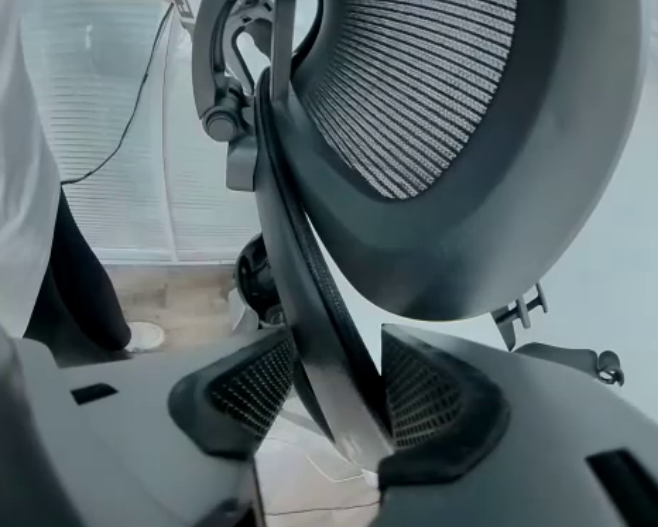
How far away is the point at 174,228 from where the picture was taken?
85.0 cm

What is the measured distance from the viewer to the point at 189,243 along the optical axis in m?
0.946

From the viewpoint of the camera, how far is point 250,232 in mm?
994

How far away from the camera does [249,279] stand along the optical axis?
1.313ft

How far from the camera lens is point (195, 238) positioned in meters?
0.925

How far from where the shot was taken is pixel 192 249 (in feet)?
3.210

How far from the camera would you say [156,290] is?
3.215 ft

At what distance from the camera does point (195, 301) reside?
104.4 cm
